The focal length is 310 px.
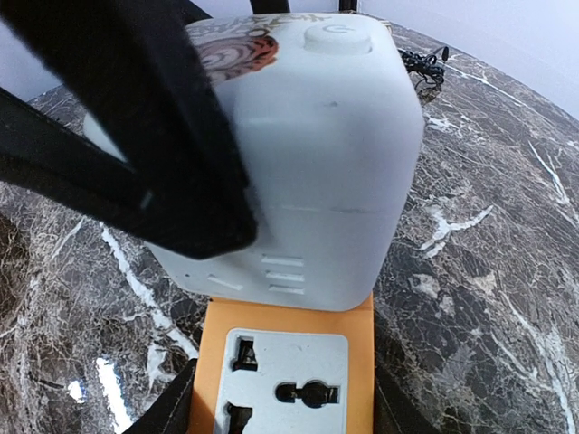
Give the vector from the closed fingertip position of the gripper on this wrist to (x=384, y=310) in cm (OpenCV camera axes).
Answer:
(4.6, -1.0, 3.7)

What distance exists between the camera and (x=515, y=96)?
0.281 meters

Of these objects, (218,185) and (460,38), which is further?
(460,38)

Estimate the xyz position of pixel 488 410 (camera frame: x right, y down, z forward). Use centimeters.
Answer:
(8.8, 8.2, 9.4)

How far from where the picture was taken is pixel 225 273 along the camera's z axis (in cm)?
6.6

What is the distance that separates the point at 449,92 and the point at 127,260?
1.059 feet

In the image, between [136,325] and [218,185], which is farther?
[136,325]

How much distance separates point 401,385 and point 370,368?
0.42 inches

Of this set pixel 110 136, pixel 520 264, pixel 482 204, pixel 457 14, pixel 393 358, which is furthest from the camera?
pixel 457 14

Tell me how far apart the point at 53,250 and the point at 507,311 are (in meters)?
0.261

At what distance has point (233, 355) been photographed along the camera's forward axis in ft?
0.259

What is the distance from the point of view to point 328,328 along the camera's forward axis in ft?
0.269

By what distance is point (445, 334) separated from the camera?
12.0 centimetres

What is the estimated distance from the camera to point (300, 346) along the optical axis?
0.079 m

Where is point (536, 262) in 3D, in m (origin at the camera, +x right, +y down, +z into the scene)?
(0.151, 0.026, 0.138)

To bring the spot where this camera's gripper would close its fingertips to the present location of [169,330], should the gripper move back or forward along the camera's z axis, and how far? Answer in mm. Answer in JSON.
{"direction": "forward", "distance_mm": 34}

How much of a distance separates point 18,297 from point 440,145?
0.306m

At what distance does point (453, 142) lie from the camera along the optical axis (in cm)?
21.3

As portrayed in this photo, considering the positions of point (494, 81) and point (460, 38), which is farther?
point (460, 38)

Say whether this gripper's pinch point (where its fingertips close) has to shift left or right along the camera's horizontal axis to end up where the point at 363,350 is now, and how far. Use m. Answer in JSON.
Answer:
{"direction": "right", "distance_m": 0.022}

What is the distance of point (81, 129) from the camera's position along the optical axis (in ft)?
0.837

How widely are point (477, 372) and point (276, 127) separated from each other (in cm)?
13.6

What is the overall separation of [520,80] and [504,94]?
105mm

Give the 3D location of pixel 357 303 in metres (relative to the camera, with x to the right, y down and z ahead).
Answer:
(0.018, 0.020, 0.071)

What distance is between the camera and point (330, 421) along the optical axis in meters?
0.067

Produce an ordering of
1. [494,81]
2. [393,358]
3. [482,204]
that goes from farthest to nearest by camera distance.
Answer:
1. [494,81]
2. [482,204]
3. [393,358]

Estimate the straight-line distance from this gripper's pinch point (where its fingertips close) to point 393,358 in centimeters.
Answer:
5.2
